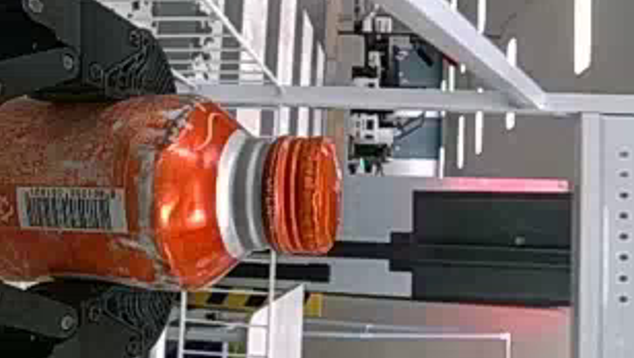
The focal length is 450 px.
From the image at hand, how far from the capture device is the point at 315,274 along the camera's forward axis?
60.87 inches

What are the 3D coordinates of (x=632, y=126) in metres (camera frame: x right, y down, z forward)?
(0.247, -0.041, 0.336)

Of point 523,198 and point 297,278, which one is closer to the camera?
point 523,198

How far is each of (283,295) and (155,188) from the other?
122.7 cm

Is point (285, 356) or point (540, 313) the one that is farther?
point (540, 313)

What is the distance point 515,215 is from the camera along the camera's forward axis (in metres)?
1.266

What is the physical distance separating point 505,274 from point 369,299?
85.7 centimetres

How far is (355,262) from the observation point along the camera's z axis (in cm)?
203.6

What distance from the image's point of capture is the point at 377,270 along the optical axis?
79.30 inches

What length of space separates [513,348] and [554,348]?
0.555 feet

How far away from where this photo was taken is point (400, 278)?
6.545ft

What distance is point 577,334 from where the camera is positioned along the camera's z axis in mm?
329

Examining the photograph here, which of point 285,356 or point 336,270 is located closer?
point 285,356

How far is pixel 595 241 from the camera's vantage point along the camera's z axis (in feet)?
1.088

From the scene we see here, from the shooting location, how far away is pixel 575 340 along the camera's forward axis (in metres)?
0.333

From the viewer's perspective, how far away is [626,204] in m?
0.331

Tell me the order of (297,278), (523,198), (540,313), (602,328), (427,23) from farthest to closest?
(540,313)
(297,278)
(523,198)
(602,328)
(427,23)

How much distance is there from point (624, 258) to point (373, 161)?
8.216 m

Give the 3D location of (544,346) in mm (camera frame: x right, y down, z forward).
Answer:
(971, 716, 1832)

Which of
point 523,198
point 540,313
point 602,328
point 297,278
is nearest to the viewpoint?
point 602,328

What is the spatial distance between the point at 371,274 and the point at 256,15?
7.446 ft

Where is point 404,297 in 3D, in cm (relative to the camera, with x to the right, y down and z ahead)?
(38.5, 52.0, 193.0)

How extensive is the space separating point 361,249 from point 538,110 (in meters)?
0.941
